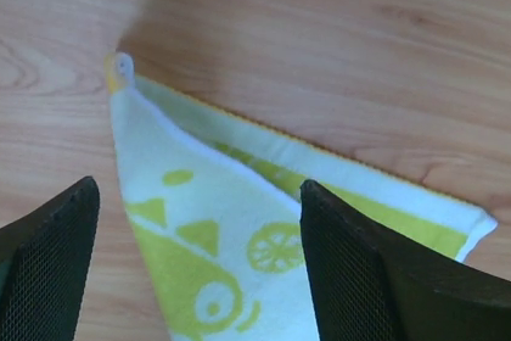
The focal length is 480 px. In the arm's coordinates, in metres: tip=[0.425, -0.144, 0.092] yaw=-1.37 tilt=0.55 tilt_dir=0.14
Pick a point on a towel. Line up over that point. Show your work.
Towel: at (211, 179)
Going straight down, the gripper lands at: (193, 121)
Error right in the picture ≈ 0.008 m
Error up in the picture ≈ -0.027 m
Picture right, in the arm's axes = (cos(yaw), sin(yaw)) = (cos(-1.37), sin(-1.37)) = (0.199, -0.980)
Picture up, in the arm's axes = (-sin(yaw), cos(yaw)) = (0.980, 0.199)
Move = error right × picture right + error up × picture up = 0.008 × (0.199, -0.980) + (-0.027) × (0.980, 0.199) = (-0.025, -0.013) m
Goal = tip + move = (0.425, -0.144) + (-0.025, -0.013) = (0.400, -0.157) m
Distance to move = √((-0.025)² + (-0.013)²) = 0.028 m
Lined up already (within 0.02 m)? 0.028 ≥ 0.02, so no
